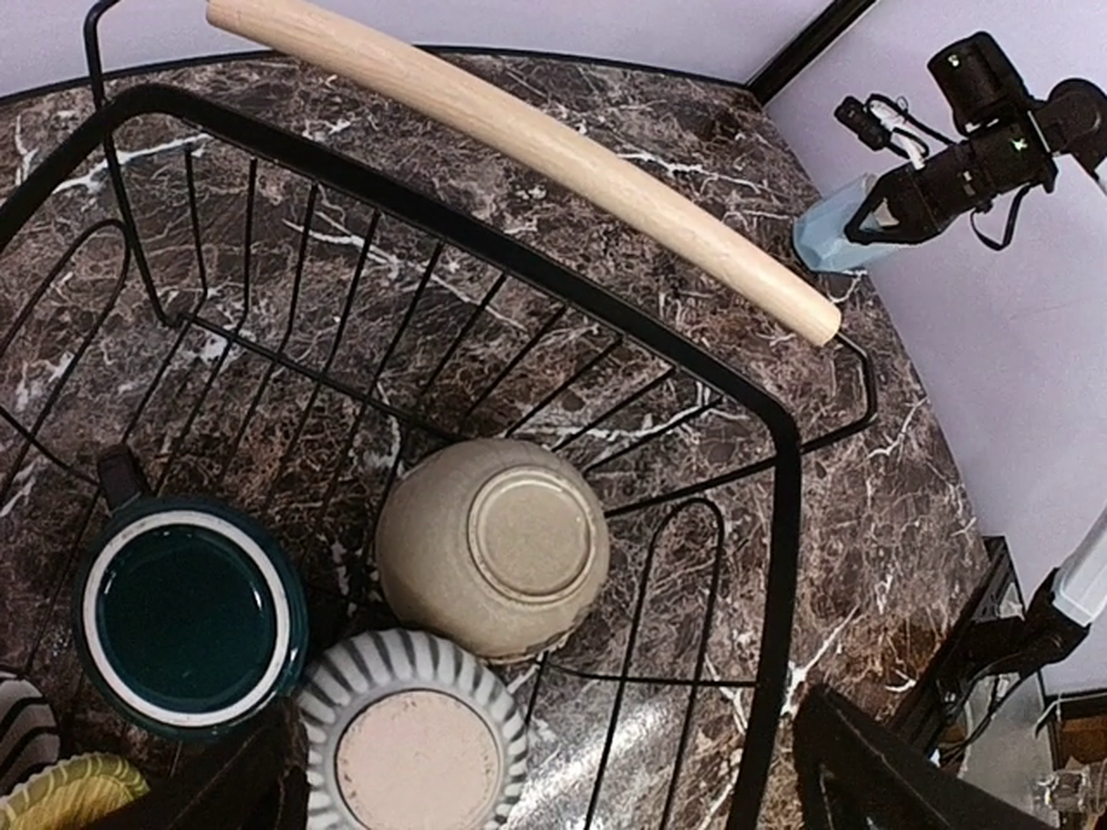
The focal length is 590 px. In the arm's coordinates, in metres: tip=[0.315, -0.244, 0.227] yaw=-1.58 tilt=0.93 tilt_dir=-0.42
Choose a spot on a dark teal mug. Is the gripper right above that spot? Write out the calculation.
Dark teal mug: pixel (191, 609)
Where the gripper would land: (401, 693)
Error right in the picture: about -0.072 m
Error up in the picture: about 0.021 m
Picture right, in the arm's axes = (cos(yaw), sin(yaw)) = (cos(-1.58), sin(-1.58)) = (-0.009, -1.000)
Picture up, in the arm's axes = (-sin(yaw), cos(yaw)) = (1.000, -0.009)
Move = error right * picture right + error up * picture up = -0.072 * (-0.009, -1.000) + 0.021 * (1.000, -0.009) = (0.022, 0.072) m
New position = tip + move = (0.315, -0.244) + (0.022, 0.072) = (0.337, -0.172) m
Distance to move = sqrt(0.022^2 + 0.072^2) = 0.075 m
Lined up (within 0.02 m)? 0.075 >= 0.02, so no
